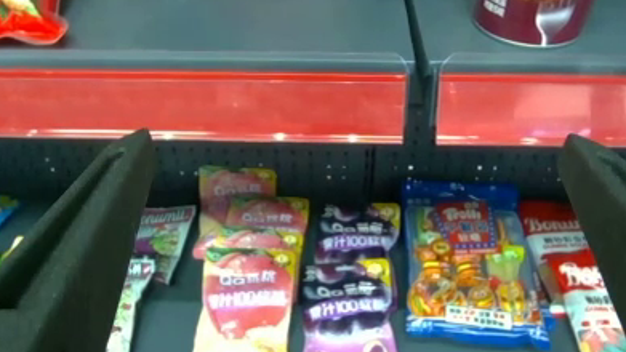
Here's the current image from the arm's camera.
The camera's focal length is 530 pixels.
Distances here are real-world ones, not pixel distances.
### Tell me the distance between the spot at <433, 197> and the spot at <377, 13>. Reply in plain English.
My estimate is 40.8 cm.

### Which lies at the greater depth: the spot at <425, 224> or the spot at <377, 13>? Reply in plain English.
Looks like the spot at <425, 224>.

### Distance from camera to the spot at <80, 42>: does it exceed 40 cm? Yes or no?
no

### Taking depth into account, what's the distance between the spot at <425, 224> and the spot at <164, 231>? Reply in plain English.
Roughly 34.3 cm in a straight line.

### Could you estimate how far the spot at <272, 228> is from the camera? Reply in plain English.
The depth is 69.5 cm.

### Checking: how far is the spot at <433, 197> from my camera right now? Reply in plain English.
Depth: 71.6 cm.

### How far does the spot at <272, 228> sit from the spot at <80, 42>? Reply in plain English.
It's about 41.1 cm.

